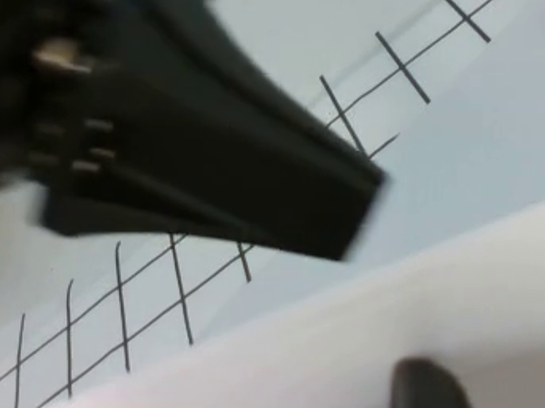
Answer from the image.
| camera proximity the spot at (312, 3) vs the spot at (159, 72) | spot at (159, 72) |
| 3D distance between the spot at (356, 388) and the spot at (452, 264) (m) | 0.023 |
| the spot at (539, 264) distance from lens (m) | 0.131 |
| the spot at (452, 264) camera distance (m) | 0.130 |
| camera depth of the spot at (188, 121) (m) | 0.202 |
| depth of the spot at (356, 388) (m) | 0.138 |
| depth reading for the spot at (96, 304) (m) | 0.551 |
